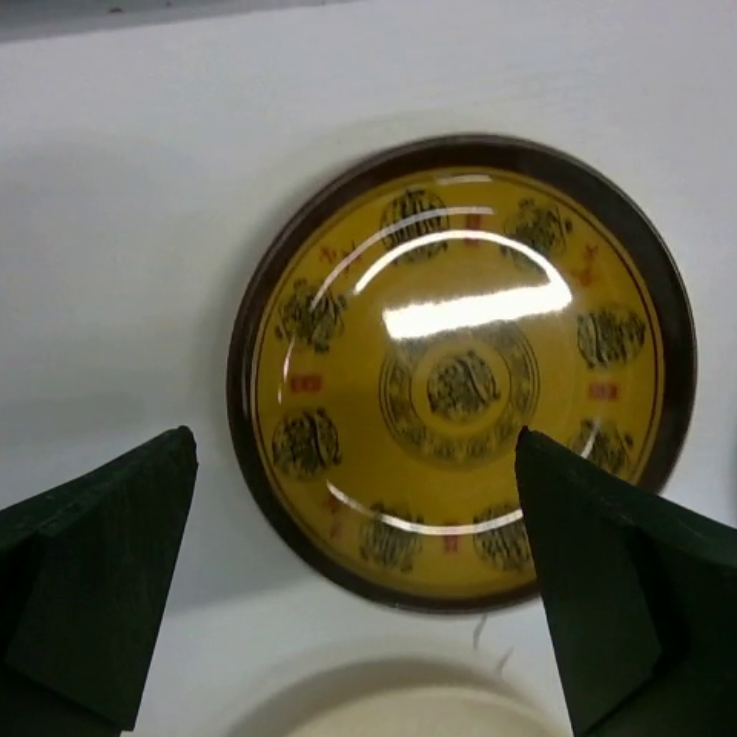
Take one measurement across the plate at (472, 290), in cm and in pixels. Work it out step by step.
Actual size ≈ 15.1 cm
Edge pixels: (273, 524), (640, 211)
Apparent size = √((640 − 273)² + (524 − 211)²) = 482 px
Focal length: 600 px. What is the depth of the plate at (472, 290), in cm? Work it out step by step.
Depth = focal length × actual size / apparent size = 600 × 15.1 / 482 = 18.8 cm
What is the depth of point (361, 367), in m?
0.191
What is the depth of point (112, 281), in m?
0.178
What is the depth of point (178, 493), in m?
0.139
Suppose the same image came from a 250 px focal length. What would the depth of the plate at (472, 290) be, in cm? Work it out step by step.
Depth = focal length × actual size / apparent size = 250 × 15.1 / 482 = 7.8 cm
